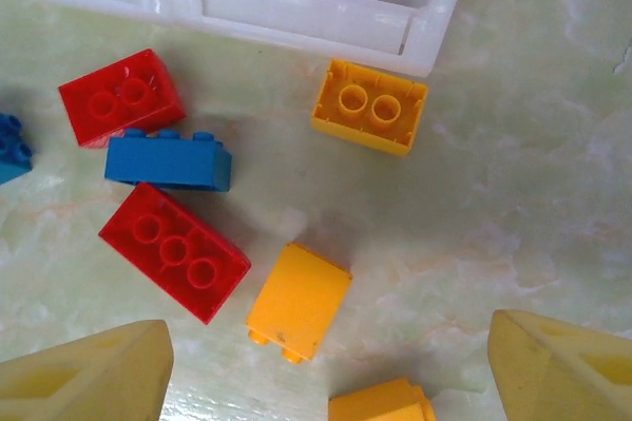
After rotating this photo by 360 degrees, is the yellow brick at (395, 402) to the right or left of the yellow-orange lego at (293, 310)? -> right
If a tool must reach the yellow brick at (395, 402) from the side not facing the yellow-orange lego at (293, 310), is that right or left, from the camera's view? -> right
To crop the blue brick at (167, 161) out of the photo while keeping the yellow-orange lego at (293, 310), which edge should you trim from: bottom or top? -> top
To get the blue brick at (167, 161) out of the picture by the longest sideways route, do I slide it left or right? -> right
